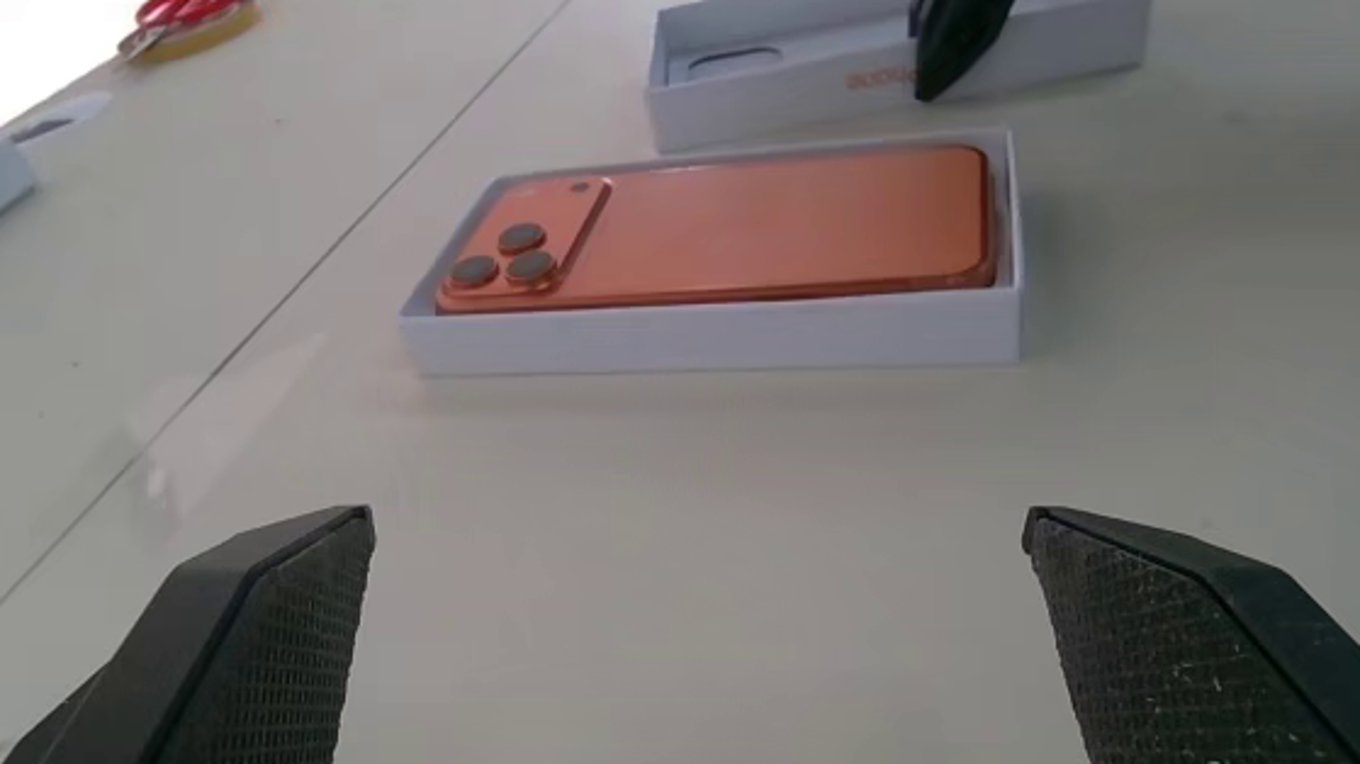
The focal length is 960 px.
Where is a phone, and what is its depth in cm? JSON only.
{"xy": [872, 220], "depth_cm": 26.3}
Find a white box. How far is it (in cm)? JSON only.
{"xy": [711, 79], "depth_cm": 36.6}
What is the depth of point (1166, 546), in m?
0.082
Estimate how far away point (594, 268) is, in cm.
28.2
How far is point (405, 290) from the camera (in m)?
0.344
